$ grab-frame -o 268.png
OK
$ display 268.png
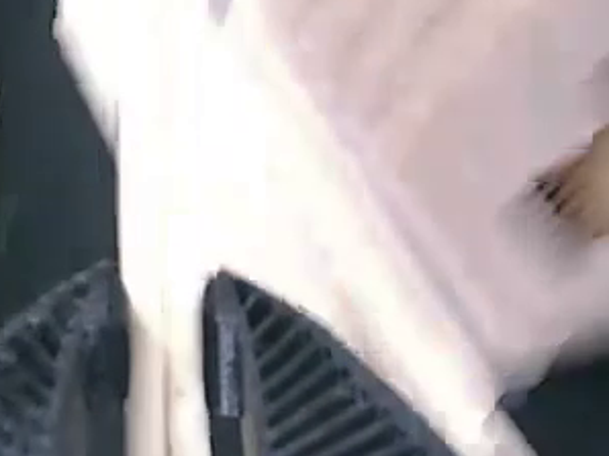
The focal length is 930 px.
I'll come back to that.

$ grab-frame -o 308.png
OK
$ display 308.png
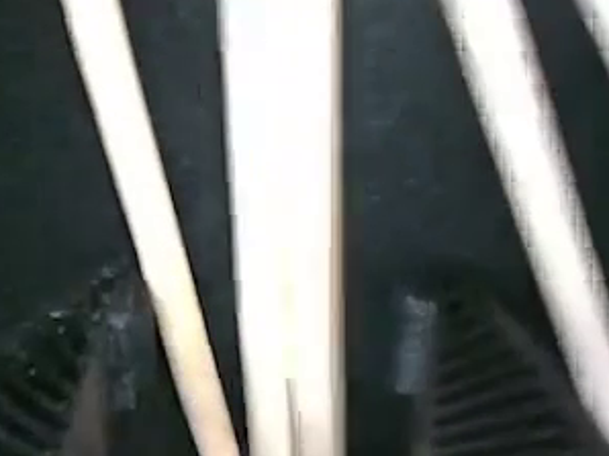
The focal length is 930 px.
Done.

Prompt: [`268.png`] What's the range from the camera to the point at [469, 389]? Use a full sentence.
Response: The depth of the point at [469, 389] is 27.0 cm.

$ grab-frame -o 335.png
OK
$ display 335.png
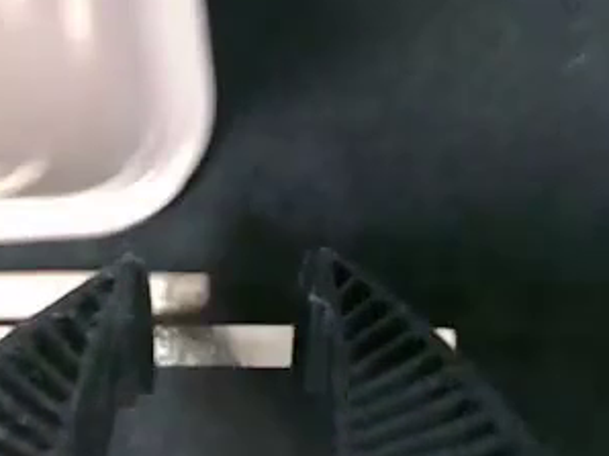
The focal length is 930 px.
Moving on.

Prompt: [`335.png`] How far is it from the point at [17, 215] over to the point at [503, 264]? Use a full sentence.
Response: The vector from the point at [17, 215] to the point at [503, 264] has a length of 7.0 cm.

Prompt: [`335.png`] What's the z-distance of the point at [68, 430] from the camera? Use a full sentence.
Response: As far as I can tell, the point at [68, 430] is 9.9 cm from the camera.

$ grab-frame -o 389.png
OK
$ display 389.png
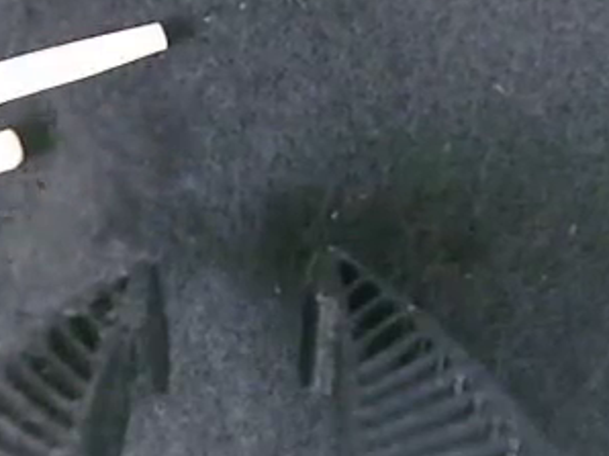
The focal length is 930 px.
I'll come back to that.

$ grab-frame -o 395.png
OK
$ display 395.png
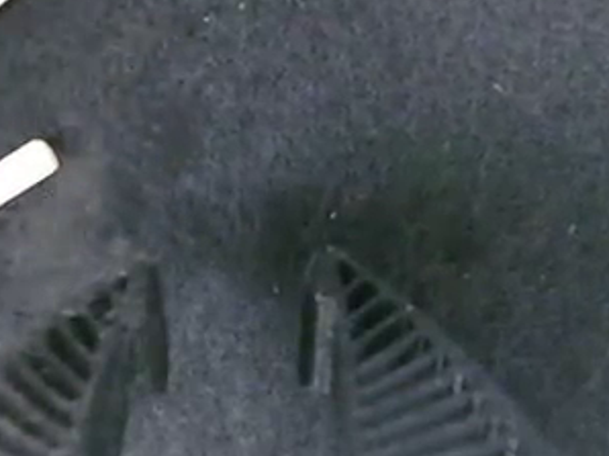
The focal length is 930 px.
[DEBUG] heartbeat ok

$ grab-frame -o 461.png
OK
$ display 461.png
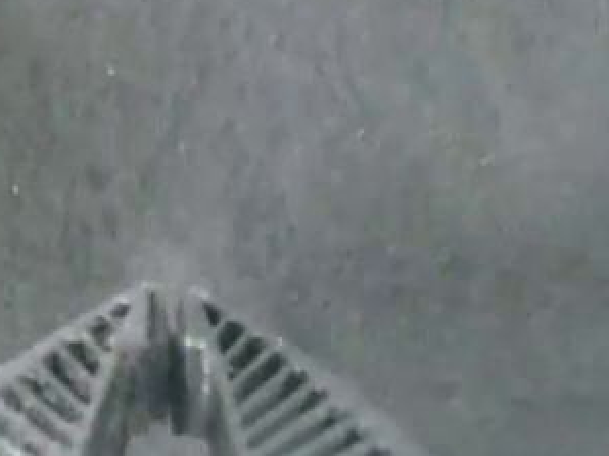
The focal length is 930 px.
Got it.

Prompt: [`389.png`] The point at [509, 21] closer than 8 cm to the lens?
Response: No

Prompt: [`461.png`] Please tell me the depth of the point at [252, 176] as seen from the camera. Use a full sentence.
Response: The camera sees the point at [252, 176] at a depth of 17.3 cm.

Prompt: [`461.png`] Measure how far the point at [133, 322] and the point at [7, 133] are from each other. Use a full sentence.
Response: Taking depth into account, the point at [133, 322] and the point at [7, 133] are 7.7 cm apart.

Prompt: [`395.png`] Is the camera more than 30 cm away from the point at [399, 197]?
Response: No

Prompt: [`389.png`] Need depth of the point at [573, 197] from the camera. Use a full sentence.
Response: From the lens, the point at [573, 197] is about 13.9 cm away.

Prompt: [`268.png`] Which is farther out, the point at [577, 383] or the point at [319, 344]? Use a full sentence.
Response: Seen from the camera, of the point at [577, 383] and the point at [319, 344] the further one is the point at [577, 383].

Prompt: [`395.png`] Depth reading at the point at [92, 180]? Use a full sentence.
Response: Along the camera's viewing axis, the point at [92, 180] is 14.2 cm out.

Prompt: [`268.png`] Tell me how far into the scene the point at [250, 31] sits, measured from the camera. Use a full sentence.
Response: The point at [250, 31] has a depth from the camera of 28.0 cm.

